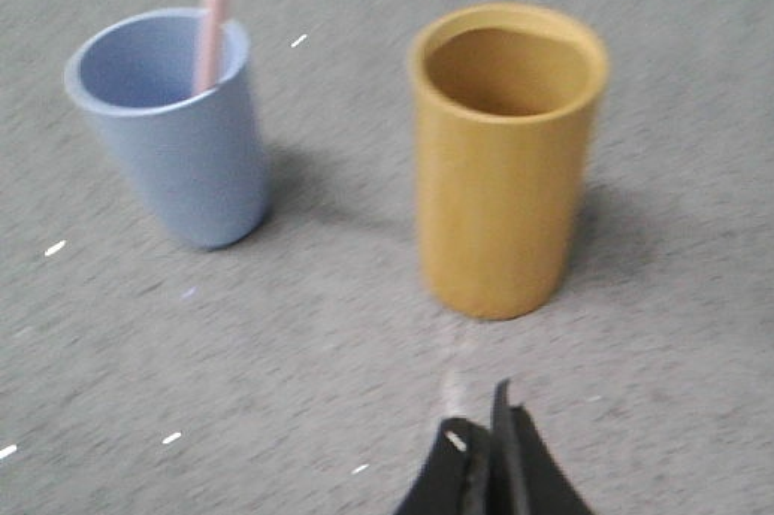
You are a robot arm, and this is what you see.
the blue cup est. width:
2.8 inches
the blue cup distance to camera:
13.5 inches
